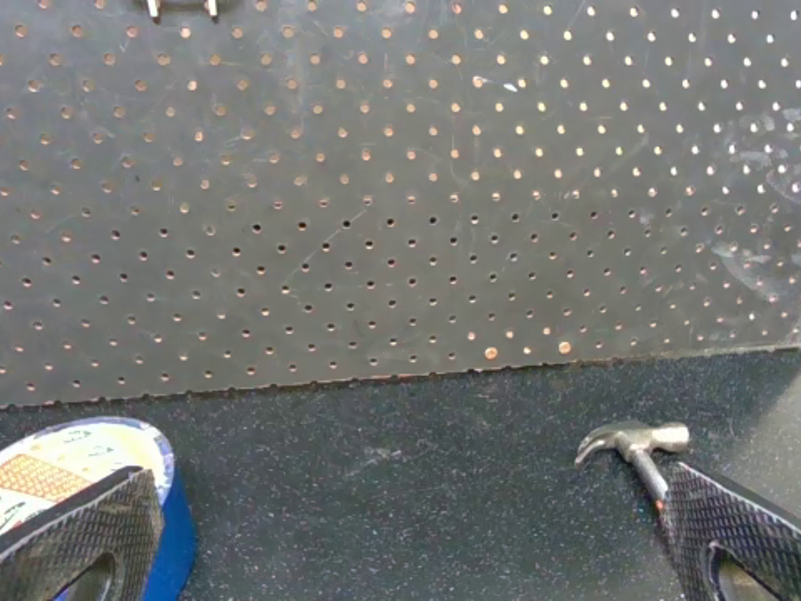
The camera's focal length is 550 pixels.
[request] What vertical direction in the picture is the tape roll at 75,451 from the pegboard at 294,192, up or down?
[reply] down
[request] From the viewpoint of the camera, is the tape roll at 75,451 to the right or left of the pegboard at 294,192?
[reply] left
